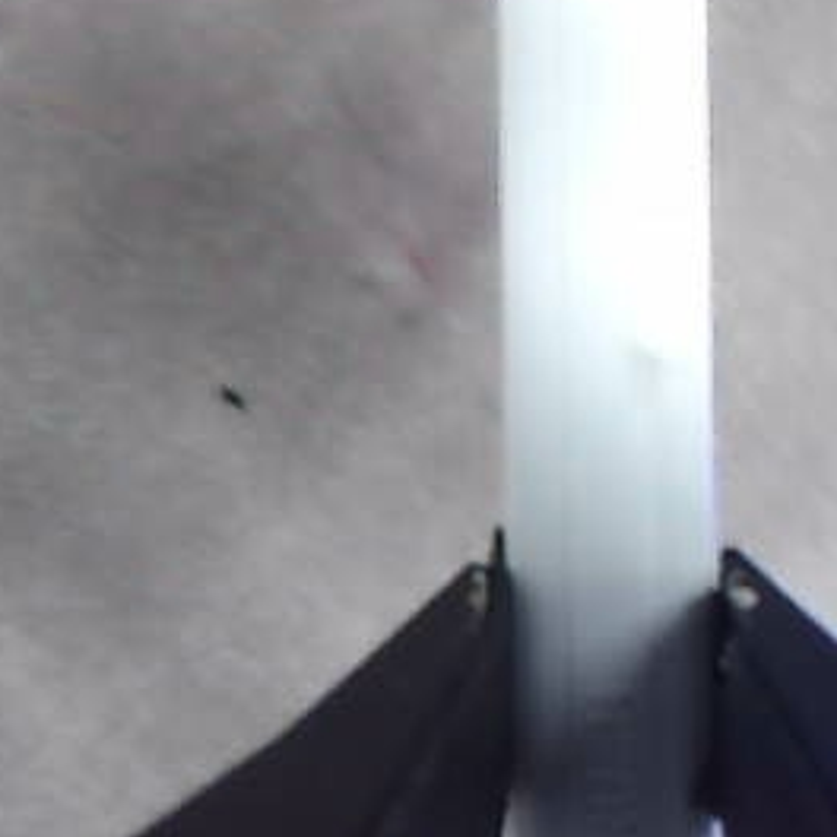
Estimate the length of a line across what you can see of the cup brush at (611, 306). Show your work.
True span ≈ 1.7 cm
Edges: (503, 309), (709, 305)
Span in pixels = √((709 − 503)² + (309 − 305)²) = 206 px
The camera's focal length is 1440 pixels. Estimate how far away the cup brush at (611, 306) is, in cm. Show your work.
Distance = focal length × true span / span in pixels = 1440 × 1.7 / 206 = 11.9 cm
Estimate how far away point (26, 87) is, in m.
0.28
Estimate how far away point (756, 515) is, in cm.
26.8
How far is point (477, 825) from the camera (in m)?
0.11
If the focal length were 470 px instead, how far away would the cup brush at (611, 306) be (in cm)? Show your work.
Distance = focal length × true span / span in pixels = 470 × 1.7 / 206 = 3.9 cm
